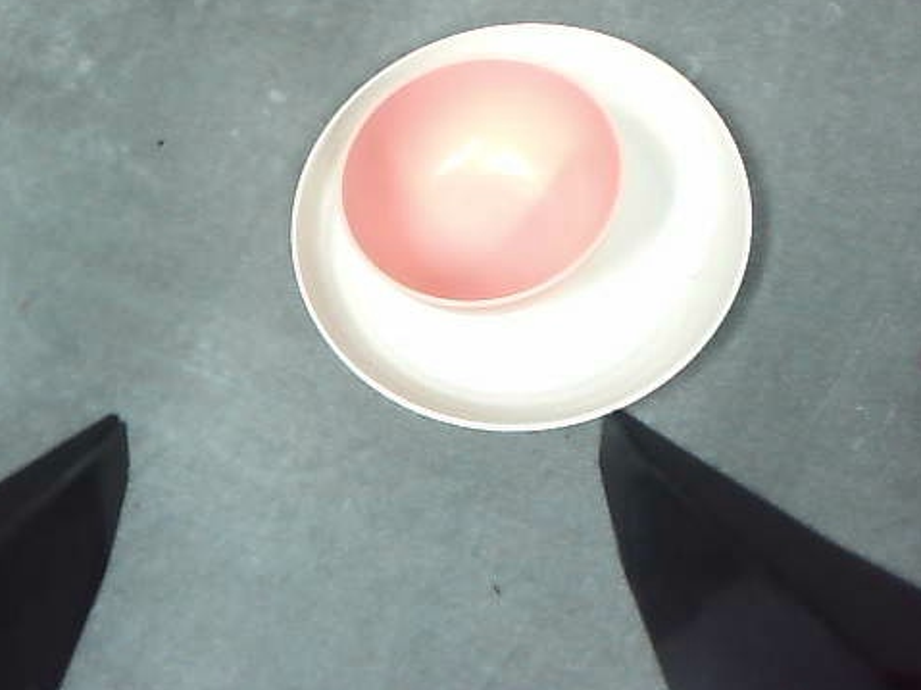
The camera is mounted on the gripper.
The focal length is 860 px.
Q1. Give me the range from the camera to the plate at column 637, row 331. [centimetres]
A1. 37.3 centimetres

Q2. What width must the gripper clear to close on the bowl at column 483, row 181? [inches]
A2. 4.6 inches

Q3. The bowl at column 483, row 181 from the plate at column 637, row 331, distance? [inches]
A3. 4.1 inches

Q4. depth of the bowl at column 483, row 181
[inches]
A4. 16.8 inches

